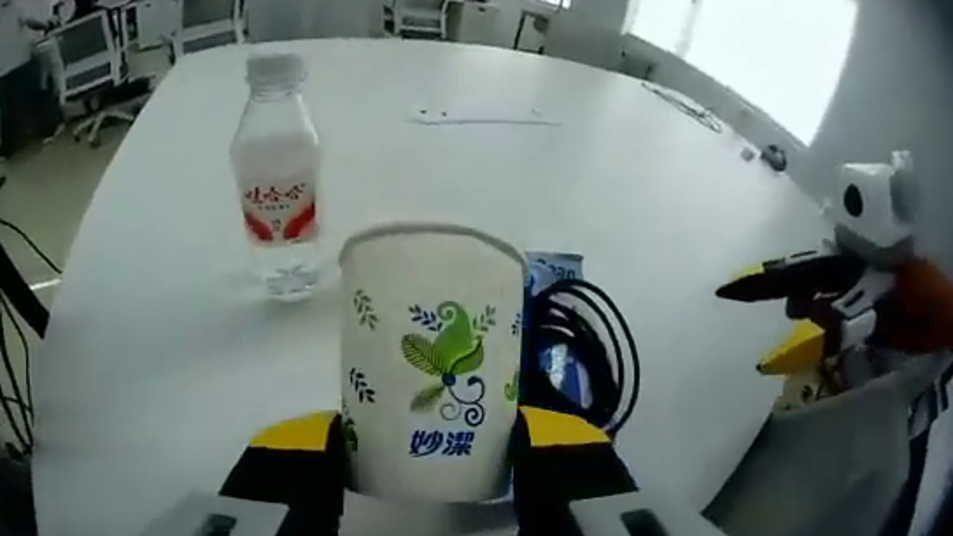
Prompt: Suppose a depth sensor read the paper cup as exactly as far away as the white cap at (268, 70), and the reading for the white cap at (268, 70) was accurate. Was the reading for the paper cup too high or too low?
Response: Too high.

Prompt: If the robot grabbed at the view's centre and missed the white cap at (268, 70), which way should the next attempt move, right or left?
Response: Left.

Prompt: From the camera's view, is the claim 'the white cap at (268, 70) is not left of the paper cup' mistaken?
Response: Yes.

Prompt: Rotate the picture 270 degrees clockwise. Does the paper cup end up above or below the bottle at (275, 151)?
Response: Above.

Prompt: If you slide a card upward over the picture from the bottom, which of the white cap at (268, 70) or the paper cup disappears sooner?
Response: The paper cup.

Prompt: If a printer prints this photo starting from its bottom edge, which of the paper cup or the bottle at (275, 151) gets printed first?
Response: The paper cup.

